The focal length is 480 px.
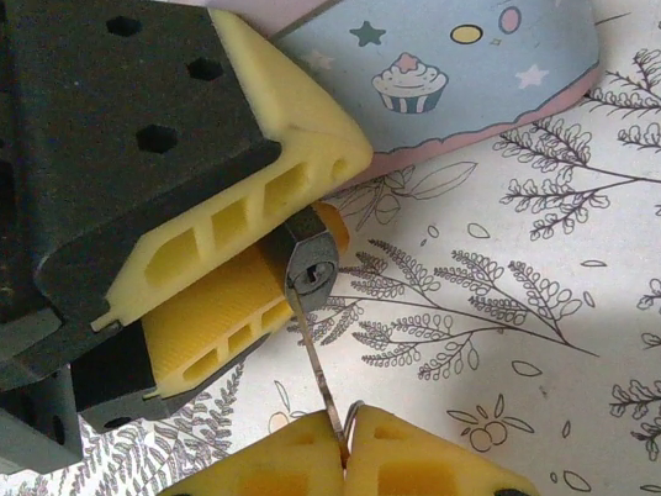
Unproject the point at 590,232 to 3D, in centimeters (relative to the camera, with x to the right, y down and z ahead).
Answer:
(5.8, -0.3, 10.7)

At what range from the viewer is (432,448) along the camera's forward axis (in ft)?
0.24

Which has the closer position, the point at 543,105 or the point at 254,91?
the point at 254,91

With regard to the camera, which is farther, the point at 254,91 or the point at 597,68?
the point at 597,68

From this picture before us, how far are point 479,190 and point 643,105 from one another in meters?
0.04

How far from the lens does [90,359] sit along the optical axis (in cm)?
10.0

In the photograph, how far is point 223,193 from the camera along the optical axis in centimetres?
7.3

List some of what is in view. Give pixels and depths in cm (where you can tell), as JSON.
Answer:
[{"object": "pale blue cartoon tin", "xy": [481, 59], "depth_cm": 10.1}, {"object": "flowered tabletop", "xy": [629, 331], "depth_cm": 9.5}, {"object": "thin silver key", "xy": [316, 364]}]

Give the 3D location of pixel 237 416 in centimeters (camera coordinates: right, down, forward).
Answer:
(-3.1, 5.5, 15.7)

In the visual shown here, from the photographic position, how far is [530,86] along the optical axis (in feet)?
0.36

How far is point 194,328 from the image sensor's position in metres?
0.11

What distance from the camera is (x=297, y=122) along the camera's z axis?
0.257ft

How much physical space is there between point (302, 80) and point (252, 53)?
13mm

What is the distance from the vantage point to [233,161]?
0.07m

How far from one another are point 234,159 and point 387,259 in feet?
0.26

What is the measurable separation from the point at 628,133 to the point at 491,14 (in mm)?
45

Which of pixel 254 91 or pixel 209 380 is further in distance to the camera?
pixel 209 380

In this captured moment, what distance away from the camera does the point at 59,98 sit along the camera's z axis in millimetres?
71
